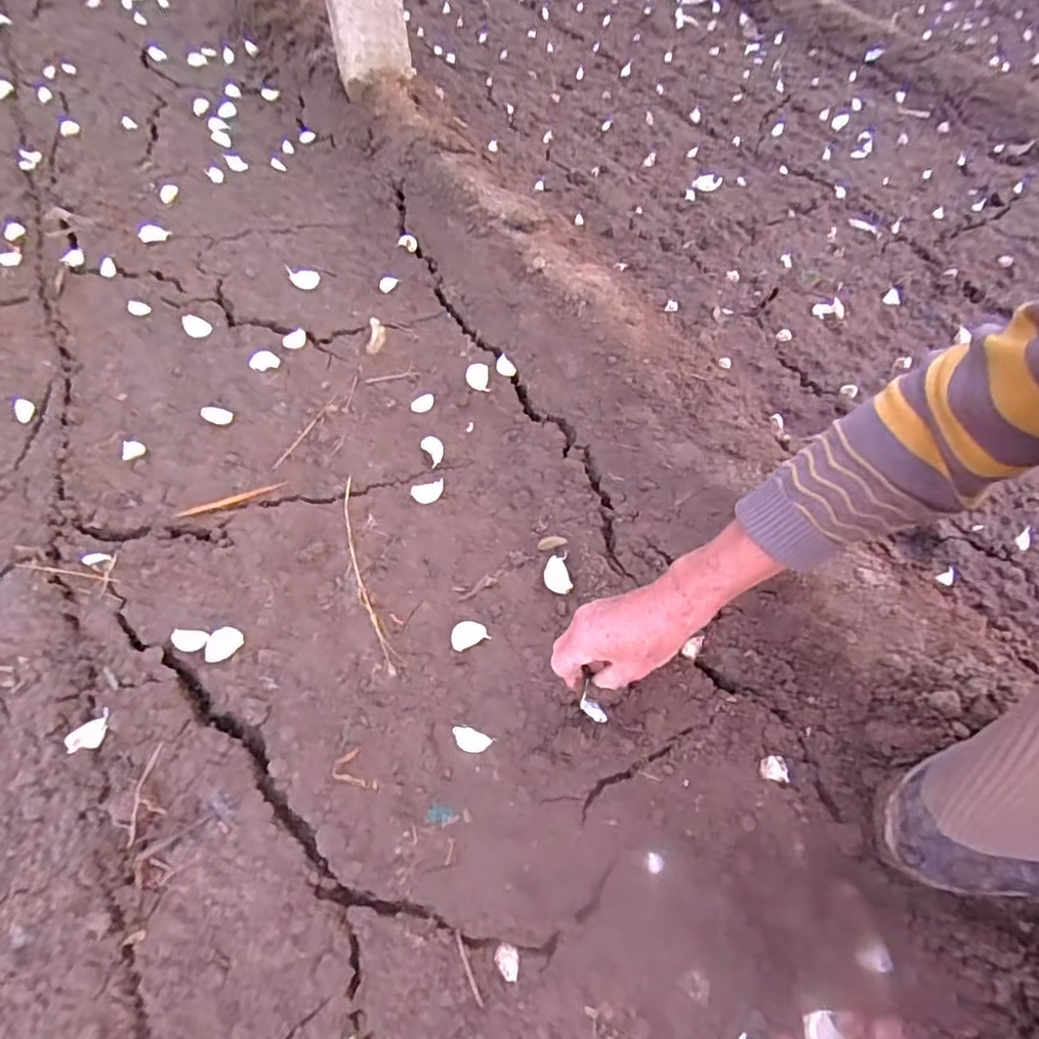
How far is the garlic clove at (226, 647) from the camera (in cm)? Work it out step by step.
Endpoints: (205, 644), (243, 644)
True span ~ 3.4 cm
Apparent span = 243 - 205 = 38 px
Focal length ~ 610 px
Depth = focal length * true span / apparent span = 610 * 3.4 / 38 = 54.6 cm
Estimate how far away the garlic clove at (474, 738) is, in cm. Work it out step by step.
Endpoints: (452, 728), (489, 747)
True span ~ 3.6 cm
Apparent span = sqrt((489 - 452)**2 + (747 - 728)**2) = 42 px
Depth = focal length * true span / apparent span = 610 * 3.6 / 42 = 52.3 cm
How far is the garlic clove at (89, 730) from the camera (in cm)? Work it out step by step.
Endpoints: (64, 745), (108, 715)
True span ~ 4.4 cm
Apparent span = sqrt((108 - 64)**2 + (745 - 715)**2) = 53 px
Depth = focal length * true span / apparent span = 610 * 4.4 / 53 = 50.6 cm
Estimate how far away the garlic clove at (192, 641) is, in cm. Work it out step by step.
Endpoints: (170, 637), (209, 639)
True span ~ 3.5 cm
Apparent span = sqrt((209 - 170)**2 + (639 - 637)**2) = 39 px
Depth = focal length * true span / apparent span = 610 * 3.5 / 39 = 54.7 cm
